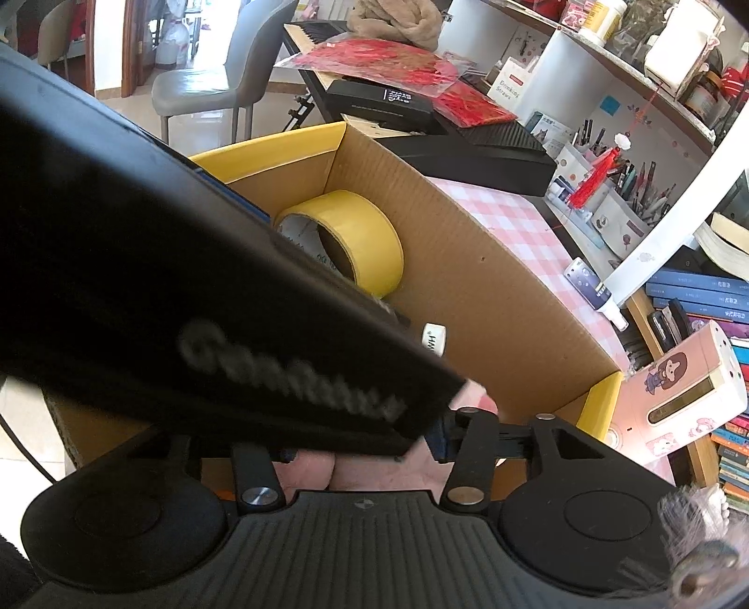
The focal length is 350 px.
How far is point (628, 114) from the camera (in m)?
0.50
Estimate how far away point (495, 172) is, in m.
0.46
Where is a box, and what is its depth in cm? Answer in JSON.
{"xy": [513, 339], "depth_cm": 19.4}
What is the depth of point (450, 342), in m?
0.23
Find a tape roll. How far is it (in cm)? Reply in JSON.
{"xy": [360, 229], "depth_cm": 20.4}
